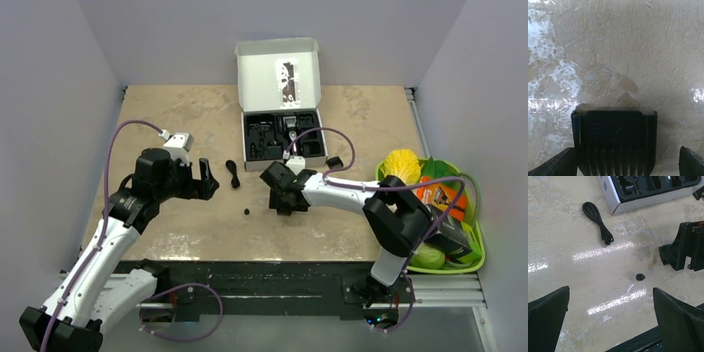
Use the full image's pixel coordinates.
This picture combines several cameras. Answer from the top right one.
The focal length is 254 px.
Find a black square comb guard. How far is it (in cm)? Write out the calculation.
Location: (614, 144)
Opposite edges: (573, 143), (656, 146)
Apparent span = sqrt((656 - 573)**2 + (146 - 143)**2) = 83 px
Real span ~ 4.9 cm
Depth = focal length * real span / apparent span = 254 * 4.9 / 83 = 15.0 cm
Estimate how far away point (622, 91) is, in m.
0.148
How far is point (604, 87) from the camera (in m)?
0.147
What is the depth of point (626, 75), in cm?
14.4
